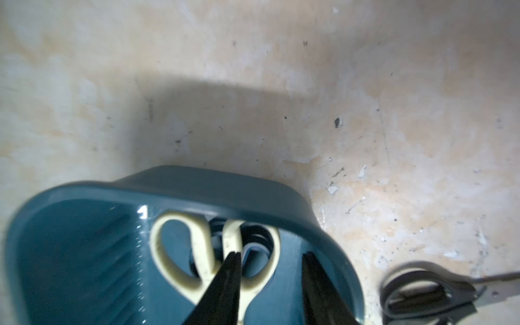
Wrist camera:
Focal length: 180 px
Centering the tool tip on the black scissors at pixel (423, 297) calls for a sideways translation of 5.2 inches right.
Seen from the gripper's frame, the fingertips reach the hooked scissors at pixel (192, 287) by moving 2.0 inches left, 1.8 inches down and 0.6 inches forward.
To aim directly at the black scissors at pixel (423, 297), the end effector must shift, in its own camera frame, down.
